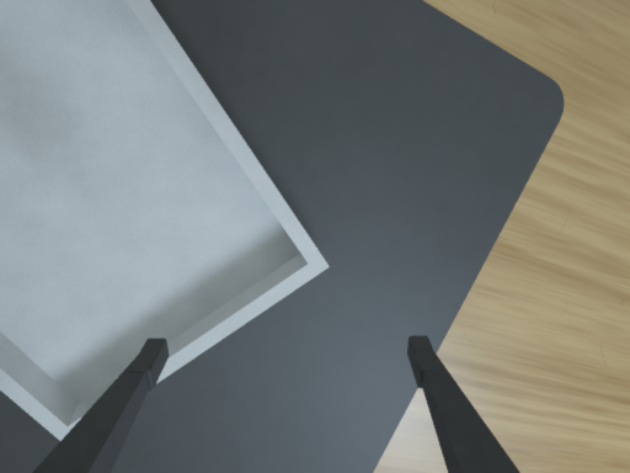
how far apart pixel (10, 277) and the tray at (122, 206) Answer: I get 5.9 cm.
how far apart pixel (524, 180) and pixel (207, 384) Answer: I get 20.4 cm.
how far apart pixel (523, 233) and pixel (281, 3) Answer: I get 17.6 cm.
